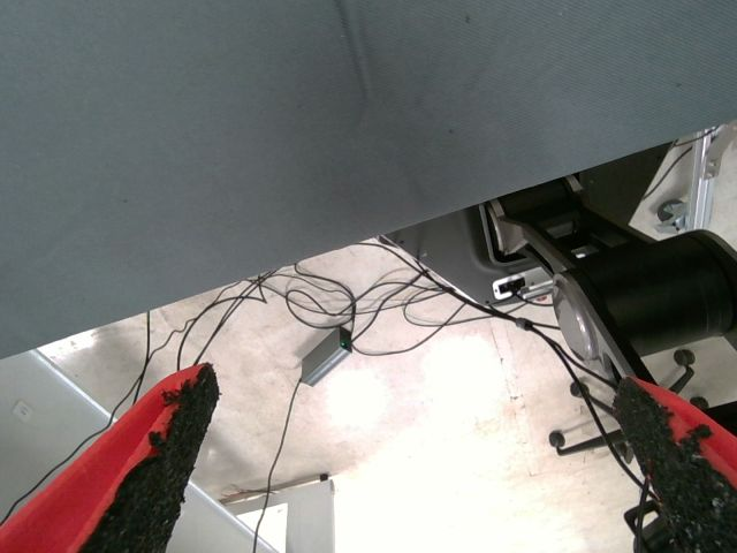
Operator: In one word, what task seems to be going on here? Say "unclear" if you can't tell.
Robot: Unclear
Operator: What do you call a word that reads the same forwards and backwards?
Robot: A palindrome
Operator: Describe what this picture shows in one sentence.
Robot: Two red gripper fingers with worn black pads frame a view past a grey surface to a pale, shiny floor strewn with black cables, with black machinery on the right.
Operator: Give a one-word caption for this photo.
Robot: Cables
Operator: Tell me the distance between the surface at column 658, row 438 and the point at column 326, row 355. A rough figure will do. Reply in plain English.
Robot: Somewhere around 139 cm.
